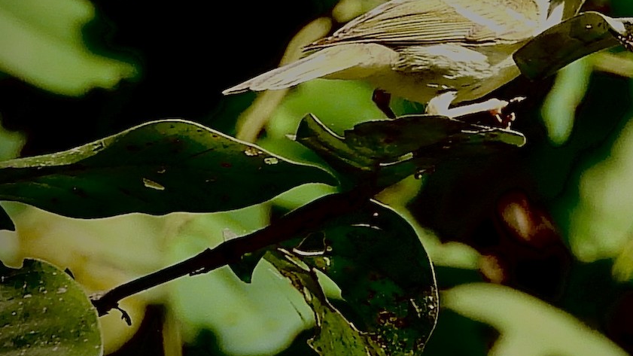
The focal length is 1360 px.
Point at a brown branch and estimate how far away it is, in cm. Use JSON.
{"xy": [241, 244], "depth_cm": 29.9}
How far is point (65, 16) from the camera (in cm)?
41.1
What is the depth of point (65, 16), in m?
0.411
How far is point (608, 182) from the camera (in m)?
0.423
